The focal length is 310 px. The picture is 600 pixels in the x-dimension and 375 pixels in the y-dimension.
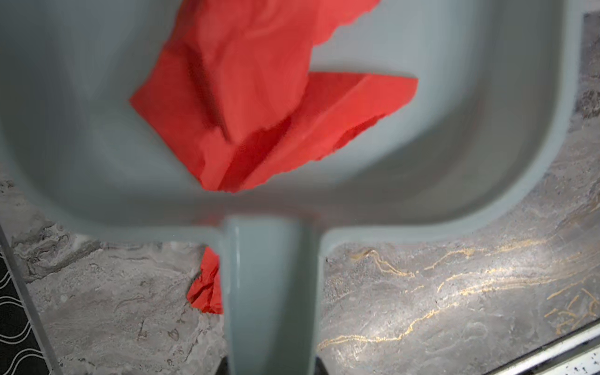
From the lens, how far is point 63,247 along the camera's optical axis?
40.4 cm

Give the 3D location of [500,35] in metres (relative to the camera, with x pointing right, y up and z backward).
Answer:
(0.047, 0.033, -0.078)

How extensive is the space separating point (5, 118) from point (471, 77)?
0.107 metres

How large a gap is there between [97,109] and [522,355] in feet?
1.448

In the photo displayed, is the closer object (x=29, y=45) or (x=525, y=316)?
(x=29, y=45)

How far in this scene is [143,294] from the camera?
391 millimetres

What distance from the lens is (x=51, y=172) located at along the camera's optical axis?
0.066 m

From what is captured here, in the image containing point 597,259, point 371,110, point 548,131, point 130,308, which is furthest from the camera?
point 130,308

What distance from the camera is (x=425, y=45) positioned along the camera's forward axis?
0.085 m

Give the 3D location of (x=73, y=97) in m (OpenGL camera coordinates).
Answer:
(-0.059, 0.022, -0.078)

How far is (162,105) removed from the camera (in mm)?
81

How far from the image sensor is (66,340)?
0.396 metres

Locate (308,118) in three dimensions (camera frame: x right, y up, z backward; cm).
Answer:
(0.2, 1.7, -8.3)

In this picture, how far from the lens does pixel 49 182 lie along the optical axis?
0.210 feet

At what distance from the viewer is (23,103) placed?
2.56 inches

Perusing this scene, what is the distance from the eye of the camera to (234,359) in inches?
2.83

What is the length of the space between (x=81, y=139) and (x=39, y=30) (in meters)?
0.025

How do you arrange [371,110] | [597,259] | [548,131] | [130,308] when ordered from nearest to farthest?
[548,131]
[371,110]
[597,259]
[130,308]

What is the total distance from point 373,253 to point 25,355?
517 millimetres

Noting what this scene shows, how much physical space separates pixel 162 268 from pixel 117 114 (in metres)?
0.354

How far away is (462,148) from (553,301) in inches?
14.66

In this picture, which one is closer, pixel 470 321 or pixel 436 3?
pixel 436 3
